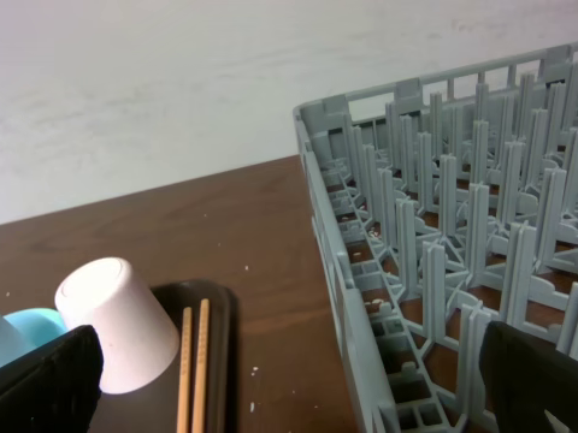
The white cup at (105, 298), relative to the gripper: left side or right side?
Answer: Should be left.
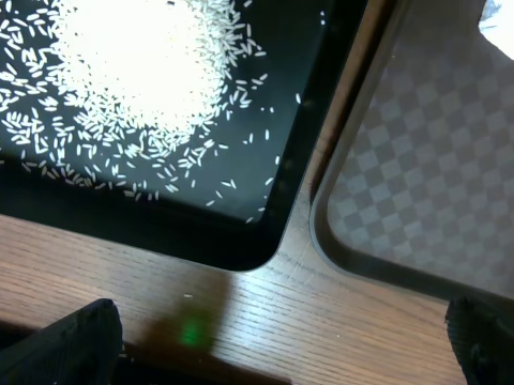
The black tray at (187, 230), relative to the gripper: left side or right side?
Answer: Should be left.
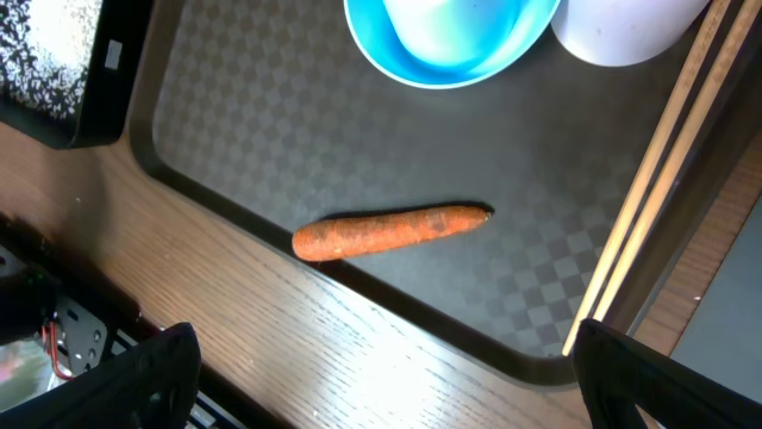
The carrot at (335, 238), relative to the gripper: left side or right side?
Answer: Should be left.
